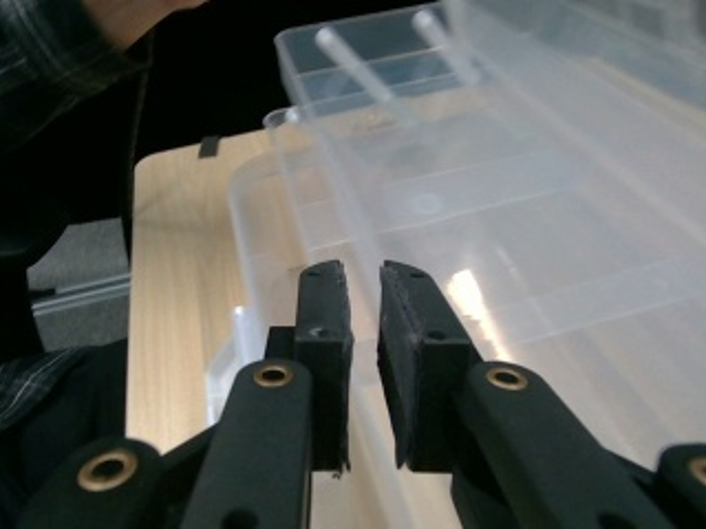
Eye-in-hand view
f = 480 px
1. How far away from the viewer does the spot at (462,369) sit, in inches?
3.1 inches or so.
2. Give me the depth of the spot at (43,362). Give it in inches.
About 15.4 inches from the camera.
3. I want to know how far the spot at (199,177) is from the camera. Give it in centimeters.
50.7 centimeters, roughly.
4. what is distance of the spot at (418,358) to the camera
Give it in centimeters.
Looks like 7.8 centimeters.
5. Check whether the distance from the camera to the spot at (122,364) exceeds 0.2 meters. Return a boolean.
true
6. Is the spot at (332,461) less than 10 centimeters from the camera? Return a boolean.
true
